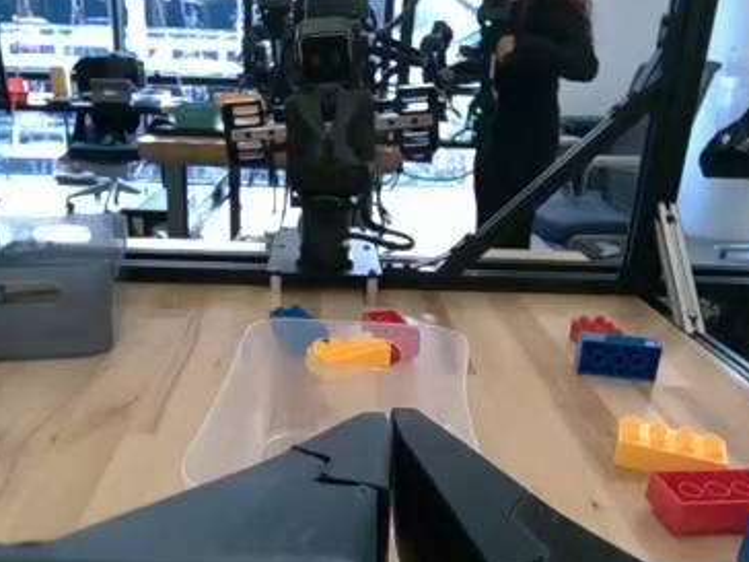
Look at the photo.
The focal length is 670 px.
> Would 380 millimeters of travel straight ahead put the fingertips further forward than the yellow brick @ [655, 447]?
Yep
> Which sideways direction is toward the red block @ [704, 503] for the gripper, left or right?
right
> Which lateral direction decreases the gripper's distance from the yellow brick @ [655, 447]?
right
